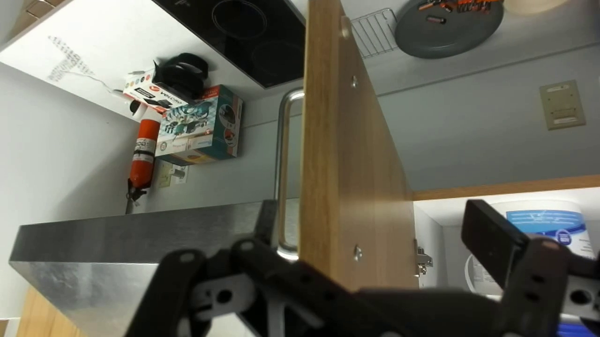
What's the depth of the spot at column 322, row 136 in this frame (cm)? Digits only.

16.3

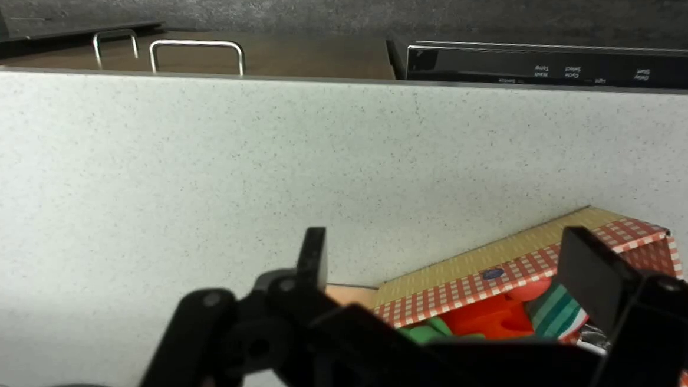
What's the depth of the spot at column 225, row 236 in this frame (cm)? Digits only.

46.8

